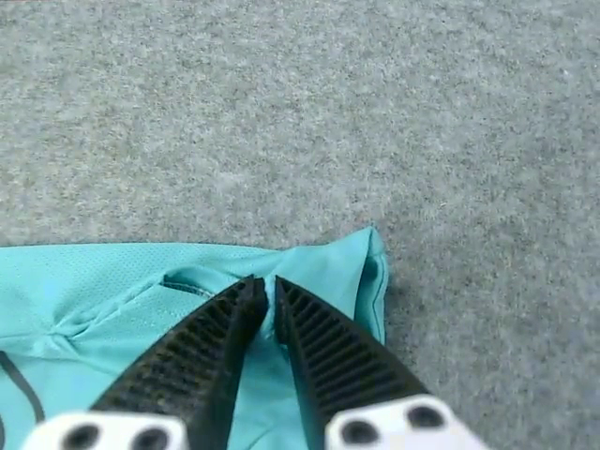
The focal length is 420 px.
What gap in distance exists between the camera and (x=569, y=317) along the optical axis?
0.170 m

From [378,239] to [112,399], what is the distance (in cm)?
10.5

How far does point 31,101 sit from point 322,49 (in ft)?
0.472

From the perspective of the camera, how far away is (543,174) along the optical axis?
0.613ft

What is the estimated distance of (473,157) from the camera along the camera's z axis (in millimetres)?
190

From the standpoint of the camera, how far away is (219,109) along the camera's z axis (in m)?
0.203

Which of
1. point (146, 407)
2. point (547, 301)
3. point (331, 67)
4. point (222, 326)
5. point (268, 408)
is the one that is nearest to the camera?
point (146, 407)

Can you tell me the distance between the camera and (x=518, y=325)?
0.558 ft

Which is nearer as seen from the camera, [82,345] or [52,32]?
[82,345]

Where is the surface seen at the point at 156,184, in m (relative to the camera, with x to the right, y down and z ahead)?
(-0.063, -0.015, 0.192)

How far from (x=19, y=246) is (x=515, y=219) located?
8.41 inches

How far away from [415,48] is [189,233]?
14.0 centimetres

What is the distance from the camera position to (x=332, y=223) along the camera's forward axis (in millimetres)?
183

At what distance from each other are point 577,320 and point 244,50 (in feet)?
0.626

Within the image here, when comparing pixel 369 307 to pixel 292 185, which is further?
pixel 292 185

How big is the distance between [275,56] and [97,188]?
10.5cm

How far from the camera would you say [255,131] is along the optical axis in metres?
0.198

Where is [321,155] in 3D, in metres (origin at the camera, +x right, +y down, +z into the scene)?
(0.012, -0.028, 0.192)

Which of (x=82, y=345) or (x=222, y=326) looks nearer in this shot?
(x=222, y=326)

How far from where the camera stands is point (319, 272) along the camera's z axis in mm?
156

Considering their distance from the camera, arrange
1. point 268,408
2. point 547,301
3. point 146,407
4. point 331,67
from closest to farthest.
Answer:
point 146,407
point 268,408
point 547,301
point 331,67

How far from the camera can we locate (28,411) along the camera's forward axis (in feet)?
0.517

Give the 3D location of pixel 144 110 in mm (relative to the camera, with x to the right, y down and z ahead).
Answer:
(-72, -51, 204)
